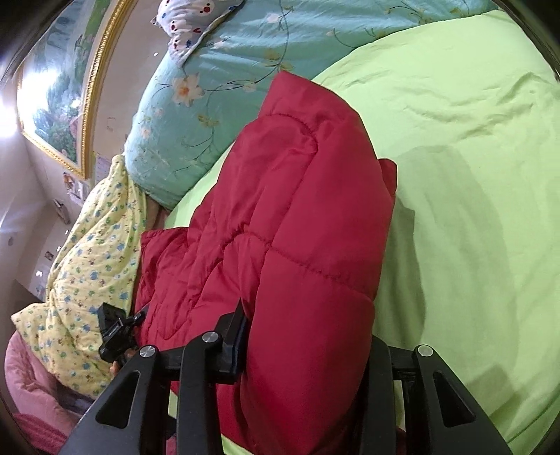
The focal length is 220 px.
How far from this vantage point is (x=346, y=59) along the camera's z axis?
1.039 feet

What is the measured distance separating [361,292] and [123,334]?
0.423 metres

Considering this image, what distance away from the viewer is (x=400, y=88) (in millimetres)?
215

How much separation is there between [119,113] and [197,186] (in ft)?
2.091

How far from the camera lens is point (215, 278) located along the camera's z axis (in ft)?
0.501

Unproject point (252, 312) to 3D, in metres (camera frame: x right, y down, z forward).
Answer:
(-0.014, 0.034, 0.096)

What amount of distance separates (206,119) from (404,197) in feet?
1.784

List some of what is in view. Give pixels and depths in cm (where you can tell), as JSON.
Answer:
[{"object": "jacket", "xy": [298, 217], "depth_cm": 9.1}, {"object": "yellow floral blanket", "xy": [91, 252]}]

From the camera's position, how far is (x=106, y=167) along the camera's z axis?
3.159ft

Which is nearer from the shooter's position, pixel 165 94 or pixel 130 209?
pixel 165 94

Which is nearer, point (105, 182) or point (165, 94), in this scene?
point (165, 94)

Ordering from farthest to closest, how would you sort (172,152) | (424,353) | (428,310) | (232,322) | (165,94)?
(172,152)
(165,94)
(428,310)
(232,322)
(424,353)

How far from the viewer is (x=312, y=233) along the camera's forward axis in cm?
8.5

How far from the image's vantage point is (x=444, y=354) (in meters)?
0.092

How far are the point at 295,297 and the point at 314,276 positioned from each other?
10 mm

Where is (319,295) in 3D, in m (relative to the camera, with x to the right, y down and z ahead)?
(0.013, 0.020, 0.074)

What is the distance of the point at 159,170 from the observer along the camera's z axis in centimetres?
67.9

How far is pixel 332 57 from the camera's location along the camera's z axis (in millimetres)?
335
